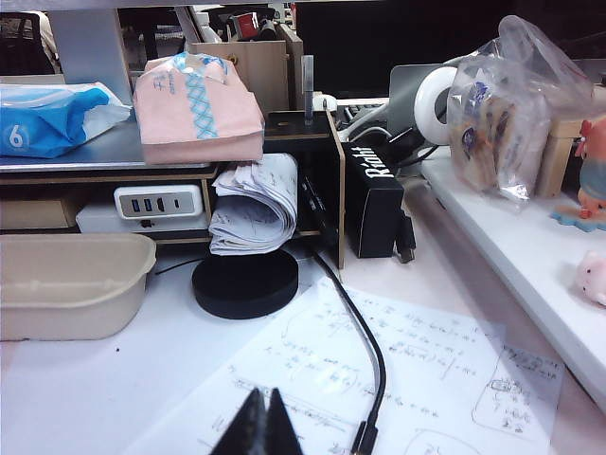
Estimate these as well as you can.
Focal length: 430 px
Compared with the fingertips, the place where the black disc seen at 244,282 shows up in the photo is higher.
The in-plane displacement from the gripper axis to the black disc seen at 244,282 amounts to 5.5 cm left and 16.9 cm down.
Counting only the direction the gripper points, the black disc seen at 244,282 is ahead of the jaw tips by 24.5 cm.
